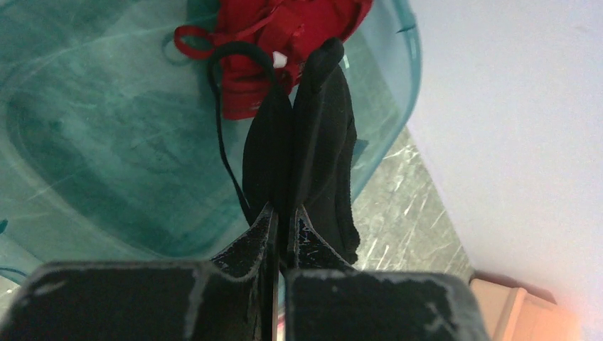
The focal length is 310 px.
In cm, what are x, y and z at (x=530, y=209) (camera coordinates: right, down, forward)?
(36.9, 5.9, 48.7)

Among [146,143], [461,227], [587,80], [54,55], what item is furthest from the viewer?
[461,227]

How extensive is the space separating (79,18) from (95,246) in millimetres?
160

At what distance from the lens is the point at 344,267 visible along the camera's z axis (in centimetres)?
7.5

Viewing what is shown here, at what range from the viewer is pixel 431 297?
0.105 ft

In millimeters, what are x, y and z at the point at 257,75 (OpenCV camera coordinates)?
(-38, -84, 267)

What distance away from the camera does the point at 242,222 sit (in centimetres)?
31.2

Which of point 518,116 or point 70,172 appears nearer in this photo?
point 70,172

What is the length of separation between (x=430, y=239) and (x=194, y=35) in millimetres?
546

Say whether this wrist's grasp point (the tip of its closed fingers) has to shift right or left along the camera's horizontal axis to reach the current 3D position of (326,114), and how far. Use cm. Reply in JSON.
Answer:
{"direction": "right", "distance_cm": 1.9}

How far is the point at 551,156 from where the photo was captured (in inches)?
15.29

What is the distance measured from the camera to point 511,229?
0.56 m

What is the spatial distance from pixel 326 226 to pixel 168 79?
17.5 cm

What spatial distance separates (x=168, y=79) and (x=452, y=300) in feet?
0.85

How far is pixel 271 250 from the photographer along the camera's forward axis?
0.287ft

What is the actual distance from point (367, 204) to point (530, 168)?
0.23m

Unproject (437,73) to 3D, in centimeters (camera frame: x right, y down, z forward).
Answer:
(17.4, -12.6, 38.7)

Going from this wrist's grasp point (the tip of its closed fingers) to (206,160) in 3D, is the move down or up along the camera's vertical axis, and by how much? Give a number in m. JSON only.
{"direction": "up", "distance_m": 0.028}

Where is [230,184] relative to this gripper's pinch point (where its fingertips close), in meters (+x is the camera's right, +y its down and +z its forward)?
(-0.062, -0.006, 0.146)

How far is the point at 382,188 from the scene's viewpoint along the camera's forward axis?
0.47 m

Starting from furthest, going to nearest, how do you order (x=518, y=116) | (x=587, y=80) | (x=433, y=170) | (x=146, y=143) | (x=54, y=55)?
(x=433, y=170)
(x=518, y=116)
(x=587, y=80)
(x=146, y=143)
(x=54, y=55)

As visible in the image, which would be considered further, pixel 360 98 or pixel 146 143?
pixel 360 98

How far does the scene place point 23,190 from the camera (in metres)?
0.20

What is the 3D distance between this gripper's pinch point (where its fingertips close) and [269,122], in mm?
42

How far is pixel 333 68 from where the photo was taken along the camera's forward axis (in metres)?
0.15

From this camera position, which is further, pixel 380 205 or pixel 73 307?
pixel 380 205

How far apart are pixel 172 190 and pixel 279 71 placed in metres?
0.14
